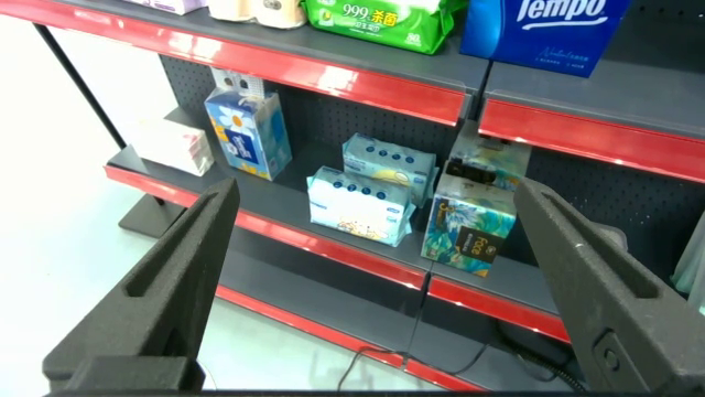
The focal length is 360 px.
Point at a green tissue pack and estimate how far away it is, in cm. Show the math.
Location: (404, 23)
Edges: (315, 27), (452, 27)
Apparent span = 452 − 315 = 137 px
Physical span ≈ 18.3 cm
Depth = focal length × physical span / apparent span = 360 × 18.3 / 137 = 48.1 cm
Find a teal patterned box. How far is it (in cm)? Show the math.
Location: (474, 211)
Edges: (432, 207), (507, 233)
Apparent span = √((507 − 432)² + (233 − 207)²) = 79 px
Physical span ≈ 12.6 cm
Depth = focal length × physical span / apparent span = 360 × 12.6 / 79 = 57.4 cm
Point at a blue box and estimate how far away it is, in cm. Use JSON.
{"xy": [246, 116], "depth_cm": 72.9}
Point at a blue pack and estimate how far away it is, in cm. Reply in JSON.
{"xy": [549, 34], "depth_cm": 40.9}
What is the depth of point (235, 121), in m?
0.759
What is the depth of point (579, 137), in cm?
38.5
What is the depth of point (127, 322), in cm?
7.1
